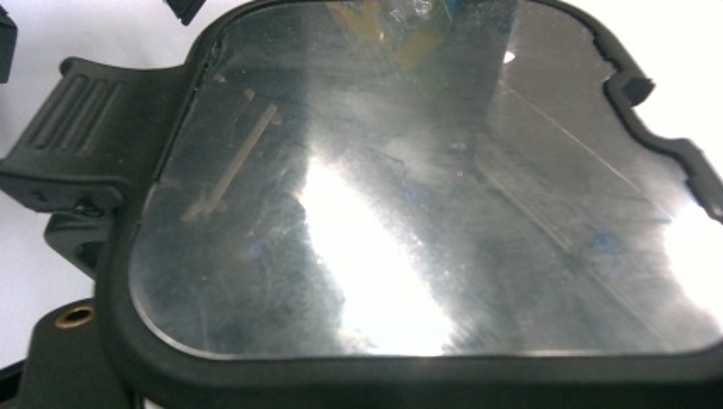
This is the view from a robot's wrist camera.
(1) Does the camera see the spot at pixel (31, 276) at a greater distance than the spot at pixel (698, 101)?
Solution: no
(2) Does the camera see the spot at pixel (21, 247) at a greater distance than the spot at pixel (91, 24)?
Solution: no
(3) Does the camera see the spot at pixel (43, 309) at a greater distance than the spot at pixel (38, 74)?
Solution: no
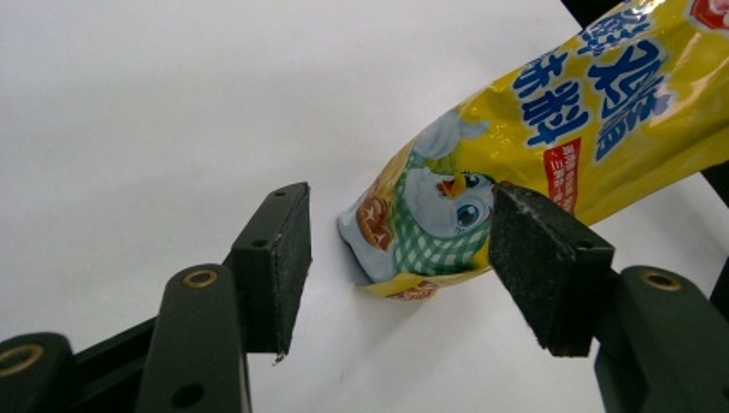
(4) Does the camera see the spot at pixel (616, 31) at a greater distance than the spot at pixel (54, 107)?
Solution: no
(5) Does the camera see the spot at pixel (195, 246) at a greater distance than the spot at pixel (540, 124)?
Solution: yes
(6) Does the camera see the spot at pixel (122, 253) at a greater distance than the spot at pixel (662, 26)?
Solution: yes
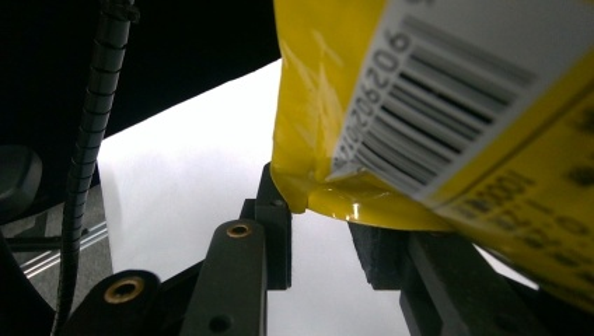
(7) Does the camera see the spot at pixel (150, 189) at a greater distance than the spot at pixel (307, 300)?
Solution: yes
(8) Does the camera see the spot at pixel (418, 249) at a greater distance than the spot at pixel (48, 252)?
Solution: no
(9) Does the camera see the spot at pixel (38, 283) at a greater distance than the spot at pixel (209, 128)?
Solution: yes
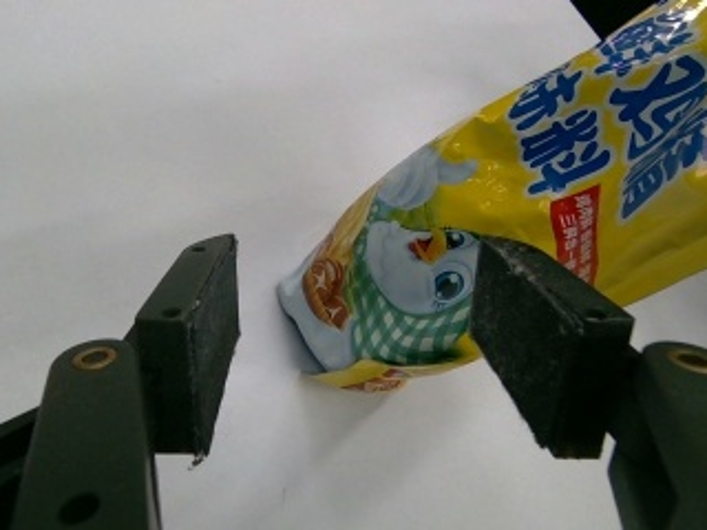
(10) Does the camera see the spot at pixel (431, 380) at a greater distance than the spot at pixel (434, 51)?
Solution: no
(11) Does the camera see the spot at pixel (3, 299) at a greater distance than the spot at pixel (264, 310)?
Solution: no
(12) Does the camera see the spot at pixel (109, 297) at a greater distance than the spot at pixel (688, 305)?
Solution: no
